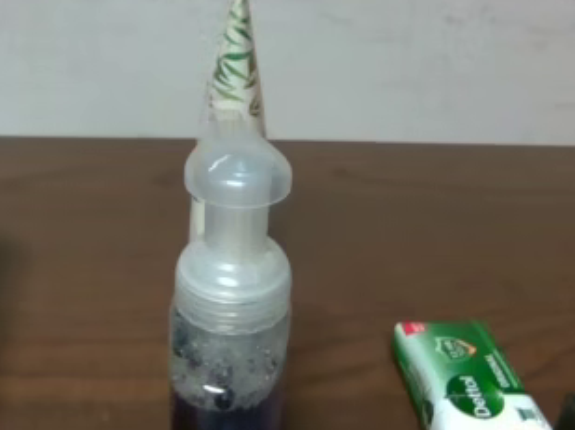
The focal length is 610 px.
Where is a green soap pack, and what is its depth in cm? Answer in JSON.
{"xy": [486, 427], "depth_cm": 28.1}
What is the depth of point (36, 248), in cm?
43.2
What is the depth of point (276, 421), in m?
0.227
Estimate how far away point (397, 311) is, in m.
0.396
